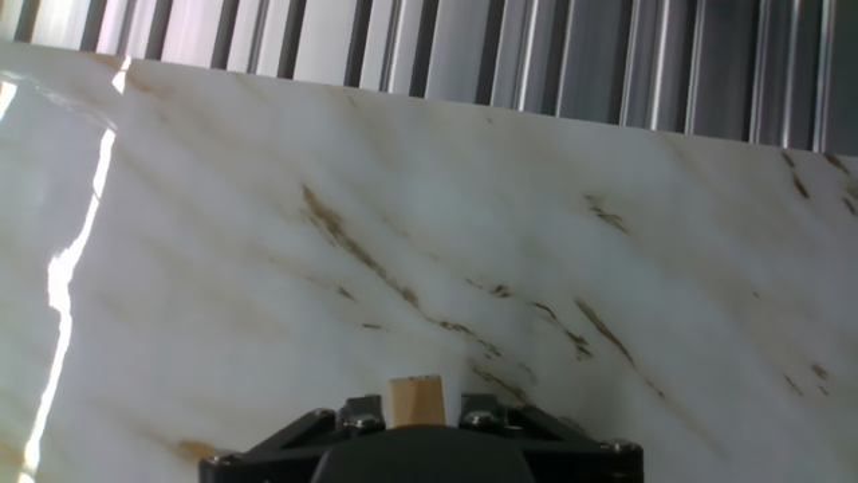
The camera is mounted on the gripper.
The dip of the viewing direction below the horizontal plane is 84°.
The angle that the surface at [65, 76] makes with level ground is 0°.
